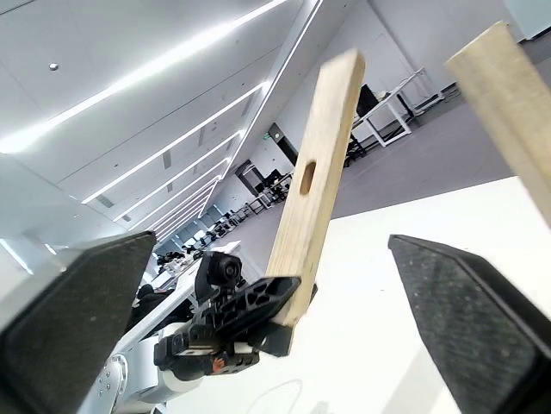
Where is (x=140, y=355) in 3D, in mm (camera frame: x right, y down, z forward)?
(-127, 128, 250)

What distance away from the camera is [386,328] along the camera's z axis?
343 millimetres

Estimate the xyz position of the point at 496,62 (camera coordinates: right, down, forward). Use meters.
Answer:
(0.136, -0.097, 0.158)

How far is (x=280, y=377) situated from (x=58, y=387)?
1.356 feet

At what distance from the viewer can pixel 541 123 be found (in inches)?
6.20

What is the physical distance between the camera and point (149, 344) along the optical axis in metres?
0.245

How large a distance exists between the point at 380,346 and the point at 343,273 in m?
0.218

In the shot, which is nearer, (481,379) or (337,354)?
(481,379)

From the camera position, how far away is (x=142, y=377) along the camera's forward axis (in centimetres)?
25.0

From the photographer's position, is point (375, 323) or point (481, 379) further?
point (375, 323)

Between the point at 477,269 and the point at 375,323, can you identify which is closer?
the point at 477,269

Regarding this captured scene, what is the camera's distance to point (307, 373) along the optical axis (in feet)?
1.229

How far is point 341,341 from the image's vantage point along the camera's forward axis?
0.380 m

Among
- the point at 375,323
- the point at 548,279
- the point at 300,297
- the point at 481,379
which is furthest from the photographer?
the point at 375,323

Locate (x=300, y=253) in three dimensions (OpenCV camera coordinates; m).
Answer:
(0.020, 0.025, 0.207)

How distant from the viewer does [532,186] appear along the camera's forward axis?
168 mm

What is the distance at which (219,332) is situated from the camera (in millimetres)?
212

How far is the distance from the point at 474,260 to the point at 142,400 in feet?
1.011

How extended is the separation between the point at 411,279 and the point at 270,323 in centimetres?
13.9

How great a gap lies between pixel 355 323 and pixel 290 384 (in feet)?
0.427

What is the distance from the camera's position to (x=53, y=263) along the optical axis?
2.36 inches

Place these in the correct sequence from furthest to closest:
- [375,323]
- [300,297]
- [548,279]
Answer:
1. [375,323]
2. [548,279]
3. [300,297]

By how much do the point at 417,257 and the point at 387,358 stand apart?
0.930 ft
